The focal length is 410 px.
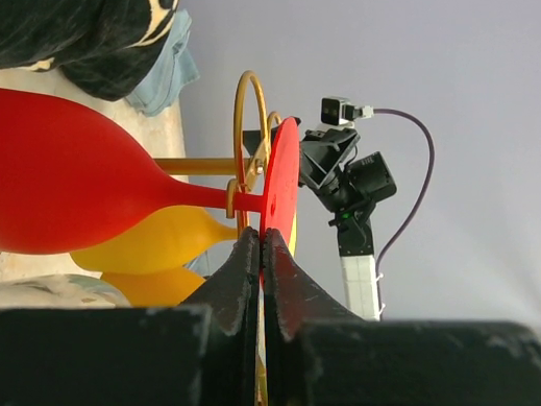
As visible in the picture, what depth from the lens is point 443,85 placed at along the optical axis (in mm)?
888

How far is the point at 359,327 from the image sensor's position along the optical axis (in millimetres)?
34

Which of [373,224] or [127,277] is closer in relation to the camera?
[127,277]

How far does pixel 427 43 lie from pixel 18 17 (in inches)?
32.04

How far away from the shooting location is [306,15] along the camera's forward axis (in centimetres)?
88.7

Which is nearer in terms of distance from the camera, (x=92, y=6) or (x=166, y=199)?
(x=166, y=199)

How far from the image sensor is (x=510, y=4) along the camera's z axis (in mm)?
816

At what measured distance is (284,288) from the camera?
0.298 feet

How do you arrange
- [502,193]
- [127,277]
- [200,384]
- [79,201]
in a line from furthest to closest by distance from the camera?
[502,193], [127,277], [79,201], [200,384]

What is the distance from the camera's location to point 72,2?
1.055 ft

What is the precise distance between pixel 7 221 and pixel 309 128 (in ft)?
2.803

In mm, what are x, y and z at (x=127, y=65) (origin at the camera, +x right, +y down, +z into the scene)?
(-192, -185, 534)

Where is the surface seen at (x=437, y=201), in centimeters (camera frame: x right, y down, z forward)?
(39.7, -0.3, 97.8)

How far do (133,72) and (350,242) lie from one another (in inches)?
16.49

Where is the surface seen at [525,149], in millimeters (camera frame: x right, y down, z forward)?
(566, -118, 904)

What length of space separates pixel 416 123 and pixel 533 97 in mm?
243

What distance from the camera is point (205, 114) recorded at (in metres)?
1.002

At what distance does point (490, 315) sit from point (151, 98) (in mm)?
968

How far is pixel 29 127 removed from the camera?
0.162 m

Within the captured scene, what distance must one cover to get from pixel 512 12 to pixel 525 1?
0.029 m

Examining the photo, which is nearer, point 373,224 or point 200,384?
point 200,384

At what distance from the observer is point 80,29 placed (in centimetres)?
36.9

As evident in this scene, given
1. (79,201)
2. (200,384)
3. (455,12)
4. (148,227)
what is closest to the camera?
(200,384)
